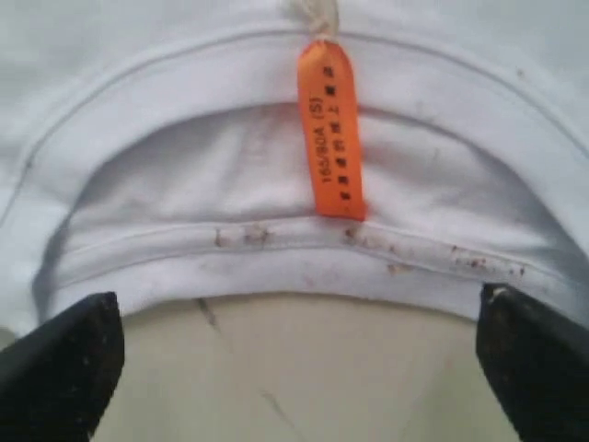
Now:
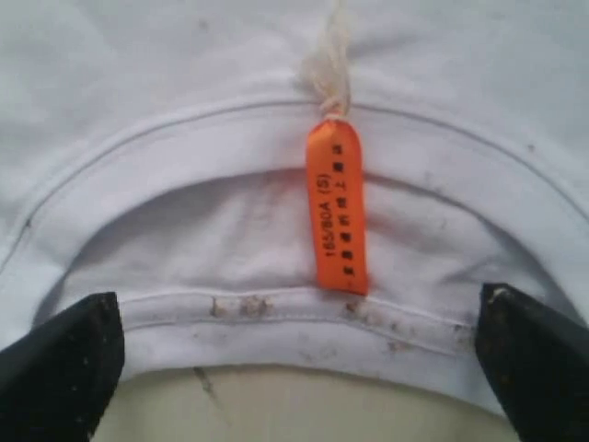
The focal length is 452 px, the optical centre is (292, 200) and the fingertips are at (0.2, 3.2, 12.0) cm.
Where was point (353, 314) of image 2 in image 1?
[353, 239]
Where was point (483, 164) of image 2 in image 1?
[474, 93]
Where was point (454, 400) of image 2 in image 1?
[453, 315]
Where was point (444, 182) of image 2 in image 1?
[436, 111]
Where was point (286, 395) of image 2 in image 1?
[290, 321]
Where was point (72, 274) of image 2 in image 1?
[76, 214]
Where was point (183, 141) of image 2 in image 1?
[176, 76]
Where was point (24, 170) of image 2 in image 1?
[20, 112]
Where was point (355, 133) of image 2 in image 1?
[346, 56]
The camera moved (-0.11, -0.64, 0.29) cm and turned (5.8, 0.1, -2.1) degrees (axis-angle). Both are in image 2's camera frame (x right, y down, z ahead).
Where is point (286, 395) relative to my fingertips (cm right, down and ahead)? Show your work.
Match in image 1: (290, 321)
Lens distortion: small
Without the rotation = (290, 321) rotated by (-5.8, -0.1, 2.1) degrees = (284, 371)
Disparity in y = 371 − 395 = -24 px
Pixels from centre = 371 − 200 = 171 px
Depth = (focal length × move down − pixels from centre × move ahead) ÷ disparity = (452 × (-0.64) − 171 × 0.29) ÷ (-24) = (-289.28 − 49.59) ÷ (-24) = -338.87 ÷ (-24) = 14.1 cm
Right of the camera = (x − centre x) × depth ÷ focal length = (286 − 292) × 14.1 ÷ 452 = -0.2 cm
Down from the camera = (y − centre y) × depth ÷ focal length = (395 − 200) × 14.1 ÷ 452 = 6.1 cm
Offset = (right, down, depth) − fingertips = (-0.2, 6.1, 14.1) − (0.2, 3.2, 12.0) = (-0.4, 2.9, 2.1) cm
Is that point where the fingertips would close? no
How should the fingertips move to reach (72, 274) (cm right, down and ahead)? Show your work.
Match in image 1: (76, 214)
Lens distortion: small
Without the rotation = (76, 214) rotated by (-5.8, -0.1, 2.1) degrees = (72, 252)
Disparity in y = 252 − 274 = -22 px
Pixels from centre = 252 − 200 = 52 px
Depth = (focal length × move down − pixels from centre × move ahead) ÷ disparity = (452 × (-0.64) − 52 × 0.29) ÷ (-22) = (-289.28 − 15.08) ÷ (-22) = -304.36 ÷ (-22) = 13.8 cm
Right of the camera = (x − centre x) × depth ÷ focal length = (72 − 292) × 13.8 ÷ 452 = -6.7 cm
Down from the camera = (y − centre y) × depth ÷ focal length = (274 − 200) × 13.8 ÷ 452 = 2.3 cm
Offset = (right, down, depth) − fingertips = (-6.7, 2.3, 13.8) − (0.2, 3.2, 12.0) = (-6.9, -0.9, 1.8) cm
Is that point where the fingertips would close? no
